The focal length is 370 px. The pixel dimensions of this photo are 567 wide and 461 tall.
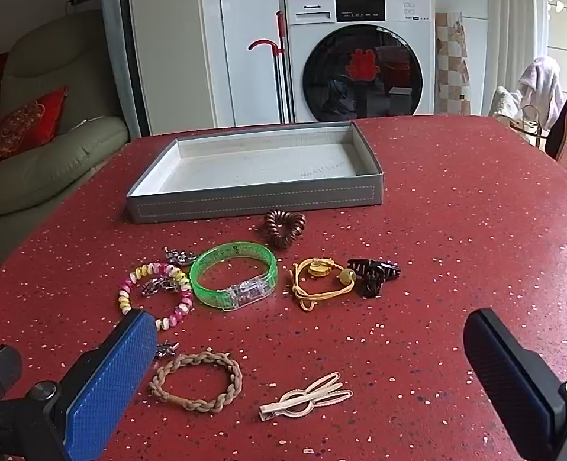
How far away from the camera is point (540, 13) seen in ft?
2.762

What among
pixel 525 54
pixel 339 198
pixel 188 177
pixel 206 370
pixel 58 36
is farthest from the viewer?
pixel 58 36

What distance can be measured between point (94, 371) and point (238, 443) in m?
0.138

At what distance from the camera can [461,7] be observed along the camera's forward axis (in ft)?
4.165

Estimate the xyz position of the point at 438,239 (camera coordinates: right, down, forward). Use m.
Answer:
(0.146, 0.010, 0.324)

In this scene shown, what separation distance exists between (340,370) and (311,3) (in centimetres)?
137.8

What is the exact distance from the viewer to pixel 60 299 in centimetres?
30.2

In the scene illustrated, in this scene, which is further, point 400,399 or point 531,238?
point 531,238

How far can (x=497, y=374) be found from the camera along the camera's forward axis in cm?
7.8

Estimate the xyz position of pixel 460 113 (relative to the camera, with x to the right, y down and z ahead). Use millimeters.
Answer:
(783, -517, 1425)

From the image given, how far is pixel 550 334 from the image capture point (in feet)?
0.675

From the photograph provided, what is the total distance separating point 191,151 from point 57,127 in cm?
115.8

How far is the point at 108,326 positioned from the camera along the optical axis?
0.270 metres

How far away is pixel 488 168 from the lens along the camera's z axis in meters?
0.441

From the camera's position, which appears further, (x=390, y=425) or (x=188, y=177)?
(x=188, y=177)

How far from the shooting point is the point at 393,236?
0.336 meters

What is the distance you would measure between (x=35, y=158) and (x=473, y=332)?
129.6cm

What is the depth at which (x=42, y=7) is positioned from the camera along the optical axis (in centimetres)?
163.9

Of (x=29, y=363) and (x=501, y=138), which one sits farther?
(x=501, y=138)

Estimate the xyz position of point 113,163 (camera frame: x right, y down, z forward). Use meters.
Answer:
(-0.321, -0.122, 0.624)

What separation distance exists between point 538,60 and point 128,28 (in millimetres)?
1347

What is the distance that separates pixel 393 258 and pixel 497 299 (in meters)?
0.099

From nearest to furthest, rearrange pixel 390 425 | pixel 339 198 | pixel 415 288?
pixel 390 425, pixel 415 288, pixel 339 198
